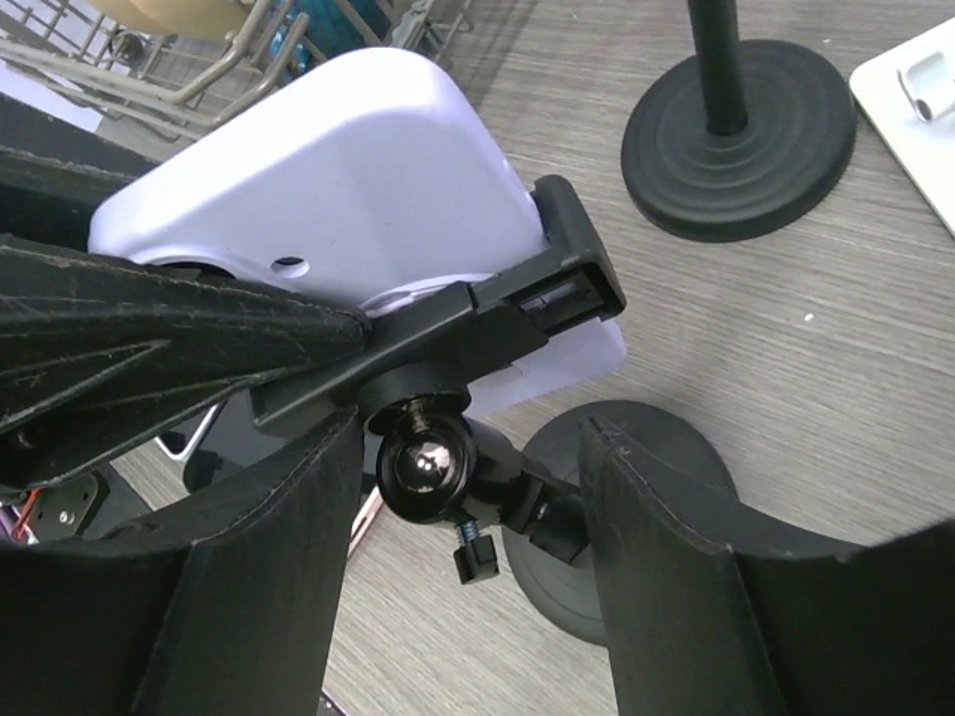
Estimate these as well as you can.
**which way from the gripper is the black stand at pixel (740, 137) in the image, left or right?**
right

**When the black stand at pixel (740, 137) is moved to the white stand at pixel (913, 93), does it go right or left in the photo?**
right

